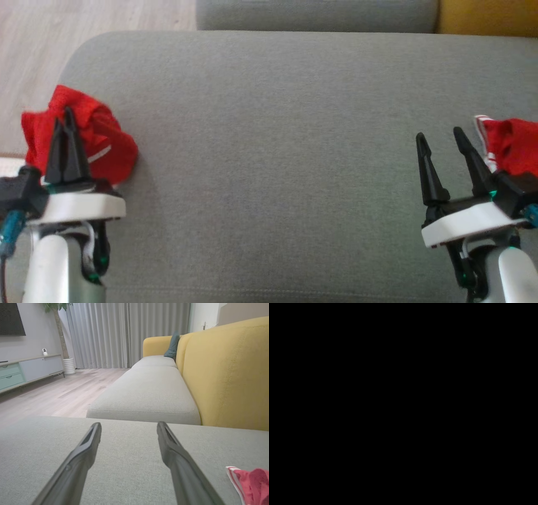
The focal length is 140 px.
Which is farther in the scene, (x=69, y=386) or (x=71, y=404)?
(x=69, y=386)

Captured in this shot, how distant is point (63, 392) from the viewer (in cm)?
205.7

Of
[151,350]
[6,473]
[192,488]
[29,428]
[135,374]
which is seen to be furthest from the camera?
[151,350]

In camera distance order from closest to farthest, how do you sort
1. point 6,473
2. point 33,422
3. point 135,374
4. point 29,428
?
point 6,473, point 29,428, point 33,422, point 135,374

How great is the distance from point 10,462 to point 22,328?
3.025 meters

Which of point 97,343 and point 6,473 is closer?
point 6,473

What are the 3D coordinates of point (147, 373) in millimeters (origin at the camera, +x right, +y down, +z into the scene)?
(112, -267, 1233)

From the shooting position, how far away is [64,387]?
2.363 m

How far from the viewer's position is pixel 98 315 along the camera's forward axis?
3.499 meters

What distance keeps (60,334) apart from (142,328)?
74.64 inches

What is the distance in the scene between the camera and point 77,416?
134.3 centimetres

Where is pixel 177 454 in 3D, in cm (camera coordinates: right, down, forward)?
(2.4, 2.8, 7.6)

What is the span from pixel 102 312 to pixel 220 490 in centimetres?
410.6

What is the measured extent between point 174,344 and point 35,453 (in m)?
2.275

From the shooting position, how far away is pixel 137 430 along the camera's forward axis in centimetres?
41.2

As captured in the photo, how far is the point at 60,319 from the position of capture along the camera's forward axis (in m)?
3.288

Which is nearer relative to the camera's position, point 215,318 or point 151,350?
point 215,318

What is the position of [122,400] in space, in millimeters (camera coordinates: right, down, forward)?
(-62, -17, 706)

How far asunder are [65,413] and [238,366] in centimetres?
142.0

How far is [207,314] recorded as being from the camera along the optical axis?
1.875 meters

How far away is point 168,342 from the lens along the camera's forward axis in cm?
254.5

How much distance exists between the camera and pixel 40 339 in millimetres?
2847

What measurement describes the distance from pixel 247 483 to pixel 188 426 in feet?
0.784
